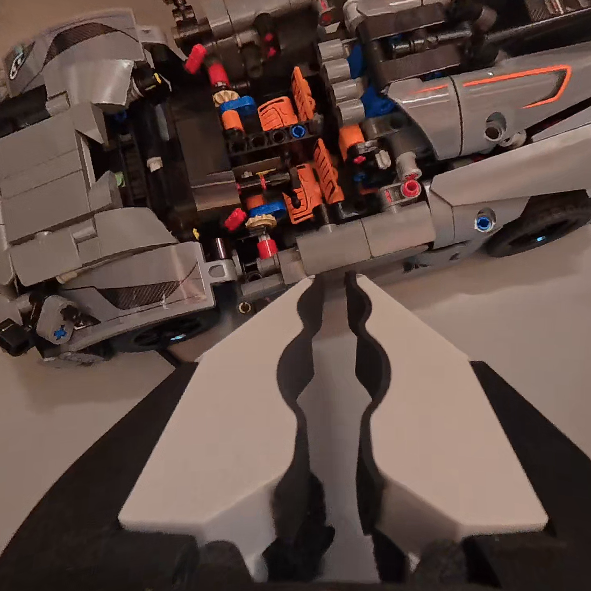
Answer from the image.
Along the viewing direction, how far away is the spot at (203, 87), in metres? Answer: Approx. 0.173 metres.
Along the viewing direction, how far away is the spot at (181, 180), in metres? Answer: Approx. 0.166 metres.
Along the viewing direction, how far away is the spot at (28, 190), in metres? Answer: Approx. 0.163 metres.
Along the viewing direction, how far away is the spot at (402, 574), in metres? Answer: Approx. 0.170 metres.
Along the viewing direction, how far away is the spot at (62, 258), in metres? Answer: Approx. 0.157 metres.
Along the viewing direction, how far away is the spot at (331, 476), in metres? Answer: Approx. 0.182 metres.
Could you estimate how far the spot at (341, 381) is from the camera, in metres? Answer: Approx. 0.191 metres.
need distance the spot at (181, 180) to the spot at (62, 258)
Report lengths in metres. Answer: Approx. 0.049 metres.
